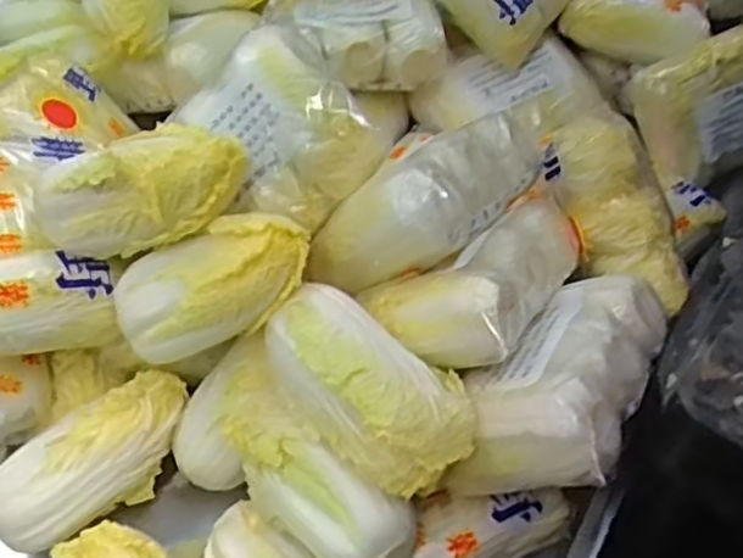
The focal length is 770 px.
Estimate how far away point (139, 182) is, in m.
0.468
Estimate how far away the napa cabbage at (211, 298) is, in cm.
50.5
